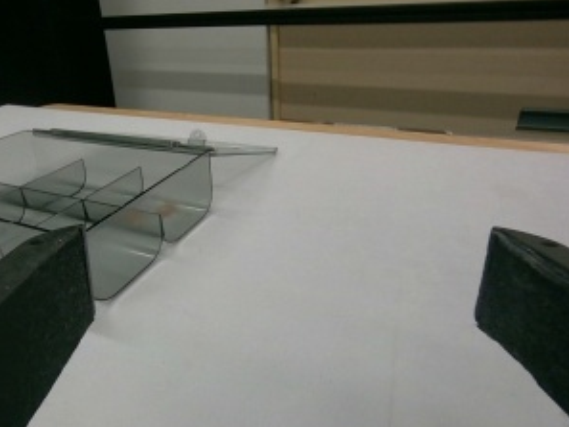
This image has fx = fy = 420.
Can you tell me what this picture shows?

A clear plastic compartment organizer with its lid open sits on the left of a white table, with two dark gripper fingers in the foreground.

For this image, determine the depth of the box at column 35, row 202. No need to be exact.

28 centimetres

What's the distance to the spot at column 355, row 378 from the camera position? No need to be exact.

17 centimetres

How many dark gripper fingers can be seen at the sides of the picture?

Two

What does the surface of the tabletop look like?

It is plain, smooth-looking and white, with no bold pattern.

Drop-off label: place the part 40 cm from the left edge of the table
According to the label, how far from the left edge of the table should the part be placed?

The label says the part should go 40 cm from the left edge of the table.

